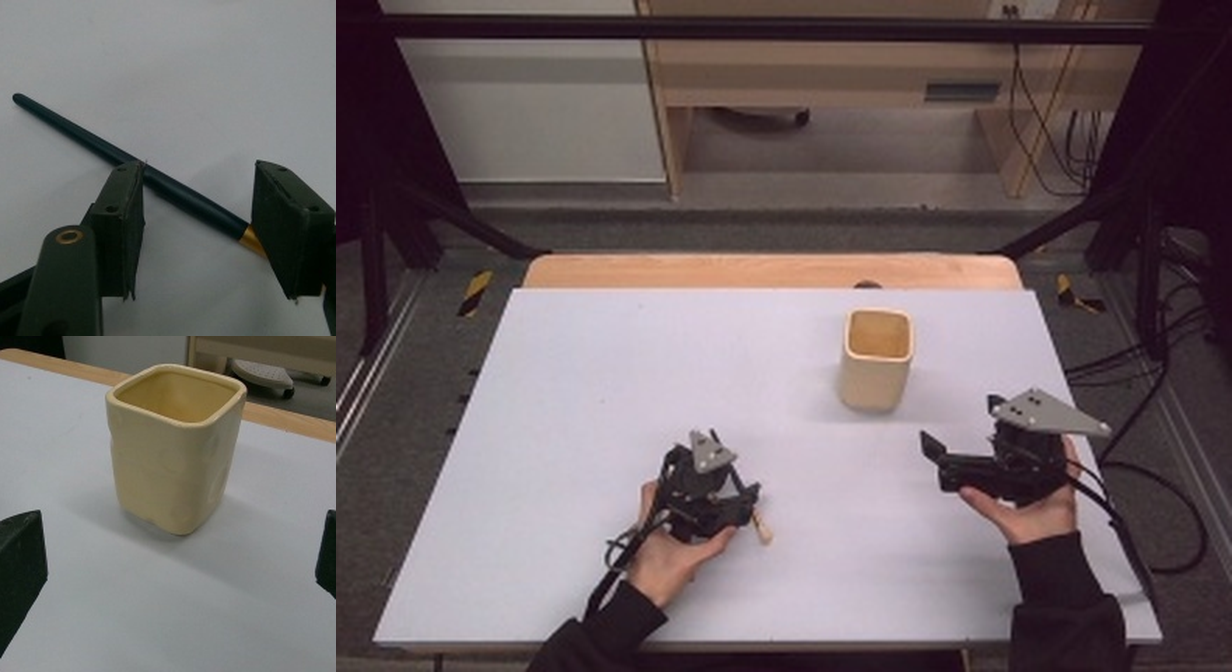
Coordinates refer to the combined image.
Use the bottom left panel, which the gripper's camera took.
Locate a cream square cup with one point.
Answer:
[175, 447]

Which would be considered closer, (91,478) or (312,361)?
(91,478)

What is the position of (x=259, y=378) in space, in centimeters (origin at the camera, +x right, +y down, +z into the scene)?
(51.9, -71.3, 175.0)

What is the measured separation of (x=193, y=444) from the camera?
0.188m

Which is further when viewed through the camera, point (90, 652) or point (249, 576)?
point (249, 576)

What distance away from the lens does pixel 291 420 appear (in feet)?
1.459

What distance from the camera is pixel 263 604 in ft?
0.716

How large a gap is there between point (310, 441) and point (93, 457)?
0.256 m

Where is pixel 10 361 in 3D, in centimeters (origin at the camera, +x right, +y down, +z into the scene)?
(-30.8, -27.8, 57.7)

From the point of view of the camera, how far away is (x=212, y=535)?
0.262m

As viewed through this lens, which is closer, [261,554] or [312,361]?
[261,554]

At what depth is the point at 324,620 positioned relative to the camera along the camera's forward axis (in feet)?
0.692

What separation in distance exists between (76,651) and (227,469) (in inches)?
6.93

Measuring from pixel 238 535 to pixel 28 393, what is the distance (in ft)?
1.230

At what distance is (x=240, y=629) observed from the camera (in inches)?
8.05

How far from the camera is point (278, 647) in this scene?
197mm

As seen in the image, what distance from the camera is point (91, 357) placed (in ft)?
5.385

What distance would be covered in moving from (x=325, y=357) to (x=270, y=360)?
0.213m
